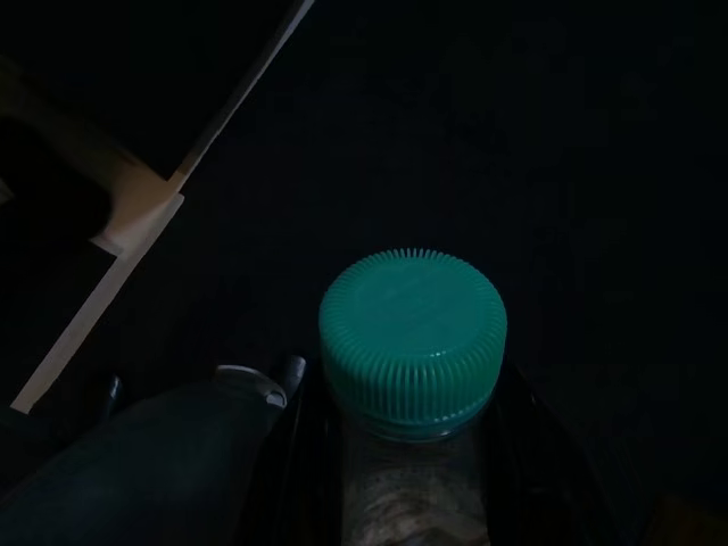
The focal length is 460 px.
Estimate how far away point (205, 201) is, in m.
0.609
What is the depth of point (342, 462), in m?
0.075
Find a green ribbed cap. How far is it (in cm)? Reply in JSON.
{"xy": [413, 319], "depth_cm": 6.8}
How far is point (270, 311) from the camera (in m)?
0.585
